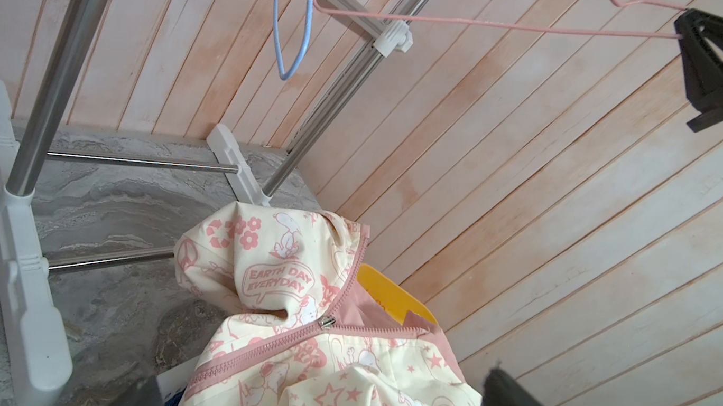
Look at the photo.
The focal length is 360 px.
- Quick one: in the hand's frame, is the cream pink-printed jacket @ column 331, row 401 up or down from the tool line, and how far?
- down 0.149 meters
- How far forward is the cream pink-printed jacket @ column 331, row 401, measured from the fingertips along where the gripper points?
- 0.095 meters
